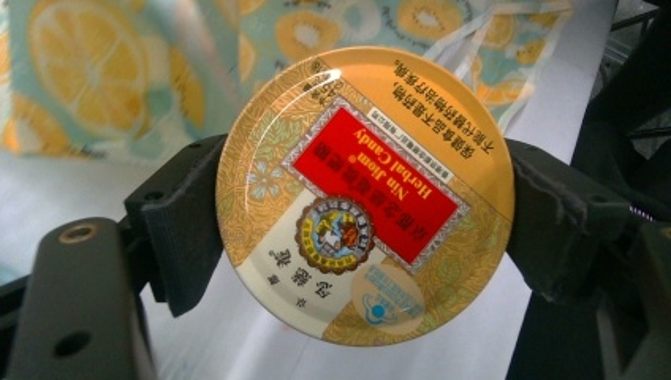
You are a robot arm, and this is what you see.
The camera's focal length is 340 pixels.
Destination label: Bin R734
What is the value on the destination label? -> The value on the destination label is R734.
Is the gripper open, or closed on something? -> It is closed on something, with its jaws gripping an object from both sides.
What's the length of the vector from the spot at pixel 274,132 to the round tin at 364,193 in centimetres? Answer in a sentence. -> The straight-line distance between the spot at pixel 274,132 and the round tin at 364,193 is 2.5 cm.
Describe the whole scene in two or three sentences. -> A black two-jawed gripper is holding a round gold tin of Nin Jiom Herbal Candy, with a red label and Chinese writing on its lid. Behind it is a white surface with teal fabric-like material printed with orange and yellow fruit slices. Dark shapes are visible along the right side.
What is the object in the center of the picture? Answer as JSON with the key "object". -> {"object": "round candy tin"}
